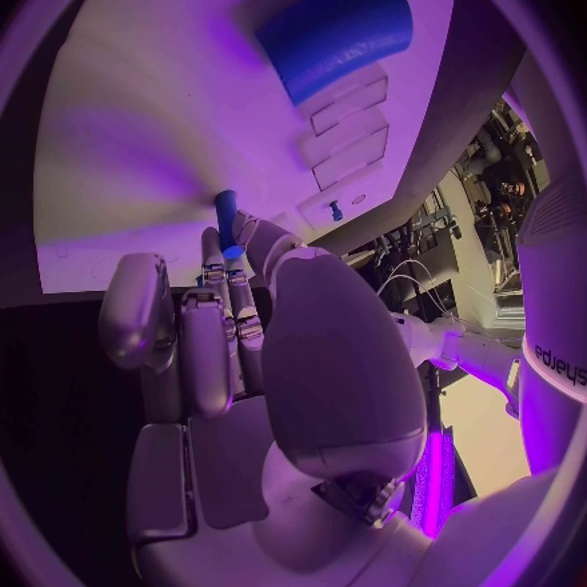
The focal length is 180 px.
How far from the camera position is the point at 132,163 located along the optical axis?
2.62 inches

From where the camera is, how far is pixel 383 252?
4.534 ft

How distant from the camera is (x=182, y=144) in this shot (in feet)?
0.26

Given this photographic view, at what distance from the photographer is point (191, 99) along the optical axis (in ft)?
0.19

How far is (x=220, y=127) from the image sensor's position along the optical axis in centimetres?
8.2

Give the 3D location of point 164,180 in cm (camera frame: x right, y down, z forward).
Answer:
(-8.5, -6.1, 9.1)

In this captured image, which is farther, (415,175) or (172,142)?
(415,175)

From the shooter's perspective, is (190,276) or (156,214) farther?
(190,276)

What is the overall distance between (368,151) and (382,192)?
170 millimetres

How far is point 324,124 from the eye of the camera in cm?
9.6

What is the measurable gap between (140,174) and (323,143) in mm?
123

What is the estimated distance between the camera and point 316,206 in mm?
212

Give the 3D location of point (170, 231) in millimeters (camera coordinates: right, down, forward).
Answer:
(-114, -46, 138)

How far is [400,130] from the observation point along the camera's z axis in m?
0.14

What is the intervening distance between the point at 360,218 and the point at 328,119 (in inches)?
11.60

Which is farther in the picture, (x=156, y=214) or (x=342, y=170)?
(x=342, y=170)

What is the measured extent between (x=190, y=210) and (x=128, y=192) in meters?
0.05

